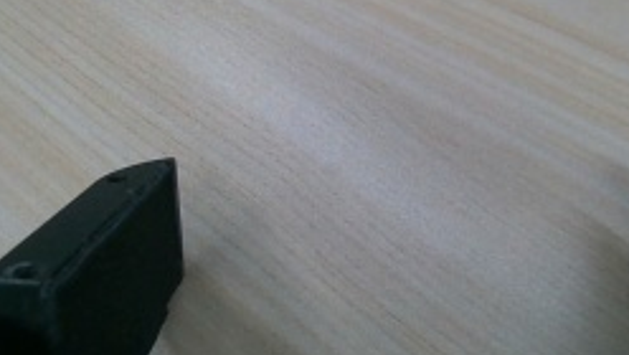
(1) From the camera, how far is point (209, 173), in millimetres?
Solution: Maybe 114 millimetres.
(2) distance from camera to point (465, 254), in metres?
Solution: Depth: 0.104 metres.
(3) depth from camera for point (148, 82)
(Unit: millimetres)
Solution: Around 124 millimetres.
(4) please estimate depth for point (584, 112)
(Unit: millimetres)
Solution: Around 115 millimetres.
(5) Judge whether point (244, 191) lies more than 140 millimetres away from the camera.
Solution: no
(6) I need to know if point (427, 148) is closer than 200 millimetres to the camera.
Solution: yes
